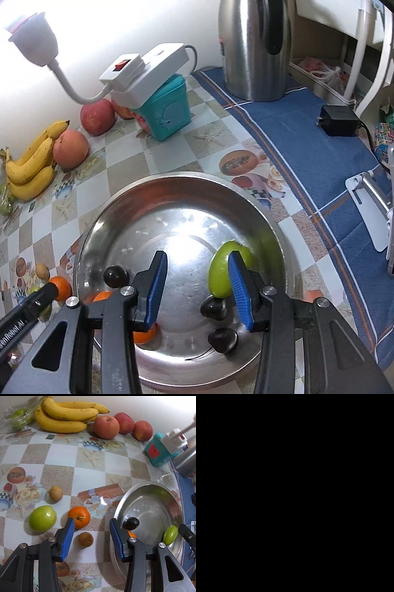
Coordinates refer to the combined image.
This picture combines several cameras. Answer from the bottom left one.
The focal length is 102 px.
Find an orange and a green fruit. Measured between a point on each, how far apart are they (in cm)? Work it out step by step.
Orange: pixel (79, 517), depth ≈ 15.0 cm
Green fruit: pixel (42, 518), depth ≈ 13.5 cm
Offset in the image plane ≈ 5.3 cm
Depth offset = 15.0 - 13.5 = 1.5 cm
Straight-line distance = √(offset in the image plane² + depth offset²) = √(5.3² + 1.5²) = 5.5 cm
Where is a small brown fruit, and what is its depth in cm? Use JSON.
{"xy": [85, 539], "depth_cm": 14.9}
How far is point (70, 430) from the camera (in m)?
0.225
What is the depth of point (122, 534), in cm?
8.3
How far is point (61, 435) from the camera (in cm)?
23.3
